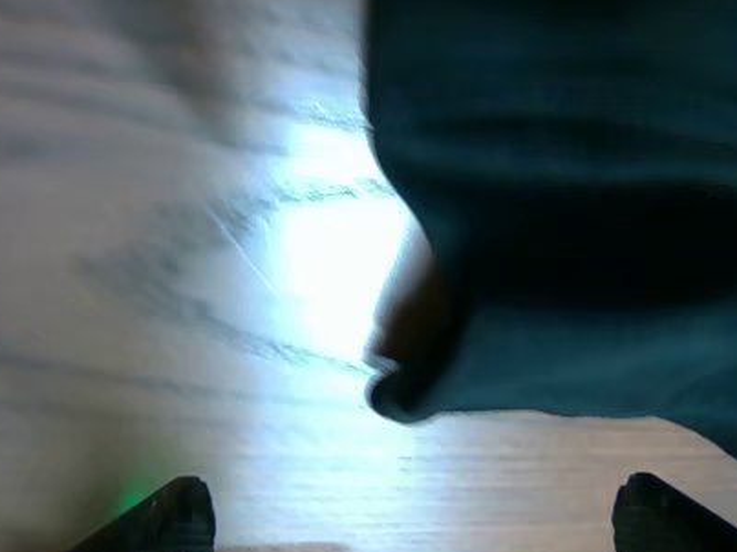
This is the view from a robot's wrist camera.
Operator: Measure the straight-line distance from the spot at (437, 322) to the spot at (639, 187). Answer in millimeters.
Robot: 63 millimetres
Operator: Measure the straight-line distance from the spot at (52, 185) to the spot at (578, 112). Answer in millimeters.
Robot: 115 millimetres
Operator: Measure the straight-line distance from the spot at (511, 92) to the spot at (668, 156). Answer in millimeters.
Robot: 44 millimetres
